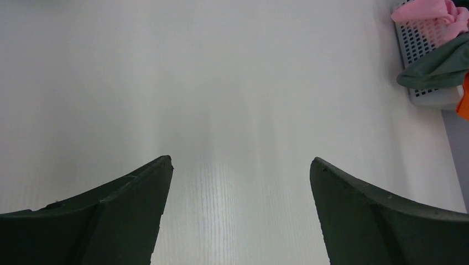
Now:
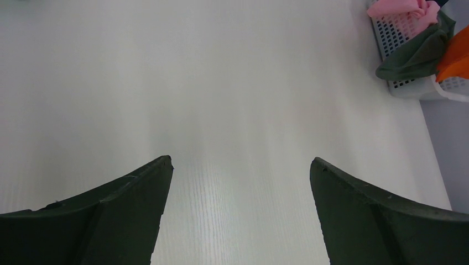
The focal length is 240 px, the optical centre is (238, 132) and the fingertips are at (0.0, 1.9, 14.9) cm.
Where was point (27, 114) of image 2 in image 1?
[42, 110]
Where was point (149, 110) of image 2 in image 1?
[160, 109]
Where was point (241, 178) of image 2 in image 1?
[254, 181]
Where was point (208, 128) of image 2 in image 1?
[220, 129]
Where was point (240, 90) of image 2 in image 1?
[254, 92]
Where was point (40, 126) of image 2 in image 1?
[54, 122]
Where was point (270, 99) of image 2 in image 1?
[284, 101]
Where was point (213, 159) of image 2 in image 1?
[225, 160]
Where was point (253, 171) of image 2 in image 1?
[265, 175]
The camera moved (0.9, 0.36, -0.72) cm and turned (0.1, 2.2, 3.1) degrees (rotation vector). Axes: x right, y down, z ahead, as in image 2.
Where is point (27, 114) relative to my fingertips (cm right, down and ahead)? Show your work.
In image 1: (42, 110)
Lens distortion: small
Corrected for the turn = (42, 110) rotated by (-0.1, -2.2, -3.1) degrees = (25, 121)
Shift in y = 121 - 114 = 7 px, too small to triangulate
Depth ≈ 23.1 cm
Right of the camera ≈ -20.7 cm
Down from the camera ≈ -1.8 cm
From the fingertips = (right, down, depth) - fingertips = (-20.7, -1.8, 23.1) - (0.0, 1.9, 14.9) = (-20.7, -3.7, 8.2) cm
Is that point where the fingertips would close? no
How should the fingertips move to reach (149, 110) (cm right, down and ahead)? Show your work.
In image 1: (160, 109)
Lens distortion: small
Corrected for the turn = (160, 109) rotated by (-0.1, -2.2, -3.1) degrees = (149, 114)
Shift in y = 114 - 110 = 4 px, too small to triangulate
Depth ≈ 29.0 cm
Right of the camera ≈ -10.9 cm
Down from the camera ≈ -2.7 cm
From the fingertips = (right, down, depth) - fingertips = (-10.9, -2.7, 29.0) - (0.0, 1.9, 14.9) = (-10.9, -4.6, 14.1) cm
Is that point where the fingertips would close? no
